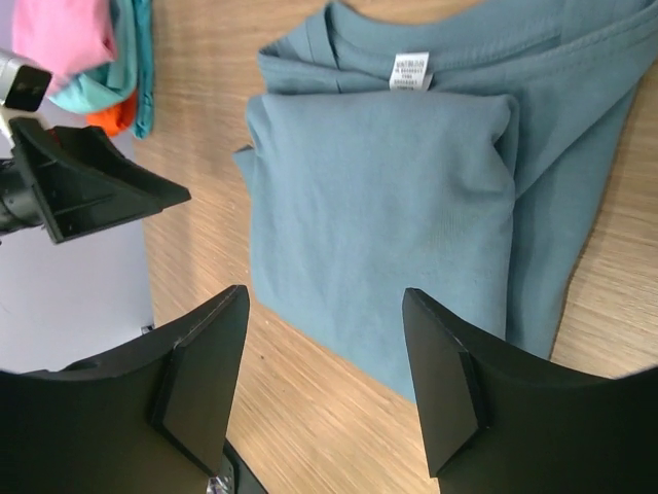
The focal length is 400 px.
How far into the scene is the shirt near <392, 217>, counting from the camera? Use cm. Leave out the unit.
21.6
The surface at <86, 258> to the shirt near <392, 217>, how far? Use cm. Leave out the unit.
71.5
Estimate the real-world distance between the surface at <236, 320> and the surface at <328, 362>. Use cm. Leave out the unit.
24.6
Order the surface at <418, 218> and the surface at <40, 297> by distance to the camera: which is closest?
surface at <418, 218>
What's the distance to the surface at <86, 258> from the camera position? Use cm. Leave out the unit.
74.1
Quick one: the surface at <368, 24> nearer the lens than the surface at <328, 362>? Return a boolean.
True
